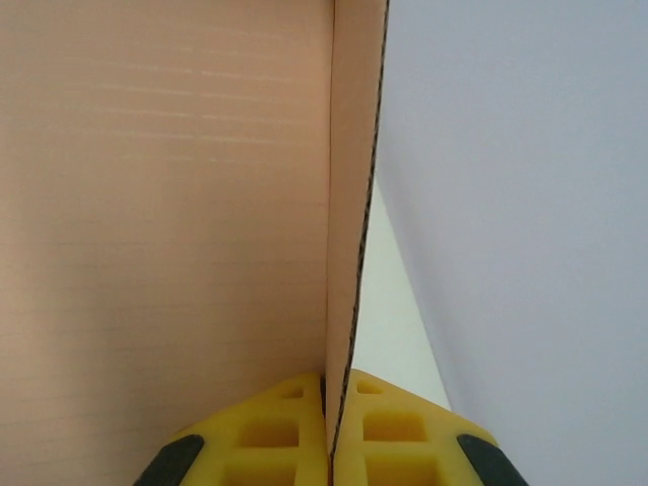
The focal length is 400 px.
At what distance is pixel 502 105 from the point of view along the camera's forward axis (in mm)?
400

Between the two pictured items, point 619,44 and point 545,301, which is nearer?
point 619,44

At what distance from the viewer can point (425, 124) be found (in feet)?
1.467

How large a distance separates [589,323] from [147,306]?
43.0 cm

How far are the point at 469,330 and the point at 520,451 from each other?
0.151m

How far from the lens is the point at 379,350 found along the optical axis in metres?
0.384

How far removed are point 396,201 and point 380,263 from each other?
0.099 metres

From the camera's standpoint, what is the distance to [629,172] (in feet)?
1.172

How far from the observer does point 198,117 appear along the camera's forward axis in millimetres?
96

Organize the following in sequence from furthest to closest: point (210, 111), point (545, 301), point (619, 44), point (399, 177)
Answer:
point (399, 177), point (545, 301), point (619, 44), point (210, 111)

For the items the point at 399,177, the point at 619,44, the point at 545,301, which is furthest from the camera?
the point at 399,177

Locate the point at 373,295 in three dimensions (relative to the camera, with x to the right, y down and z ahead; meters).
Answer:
(0.047, 0.053, 0.400)

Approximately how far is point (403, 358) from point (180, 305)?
34.9 cm

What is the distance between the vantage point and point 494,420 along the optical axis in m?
0.469

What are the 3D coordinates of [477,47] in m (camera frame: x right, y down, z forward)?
(0.156, -0.201, 0.404)

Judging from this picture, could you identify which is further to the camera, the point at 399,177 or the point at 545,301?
the point at 399,177

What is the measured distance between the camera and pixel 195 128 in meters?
0.097

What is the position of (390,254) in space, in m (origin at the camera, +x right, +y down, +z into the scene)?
(0.073, 0.014, 0.449)

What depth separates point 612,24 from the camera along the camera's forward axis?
0.352 m

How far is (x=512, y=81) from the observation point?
392 mm

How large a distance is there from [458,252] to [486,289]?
5.1cm

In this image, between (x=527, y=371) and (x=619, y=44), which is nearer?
(x=619, y=44)

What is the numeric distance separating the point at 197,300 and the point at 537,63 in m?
0.411
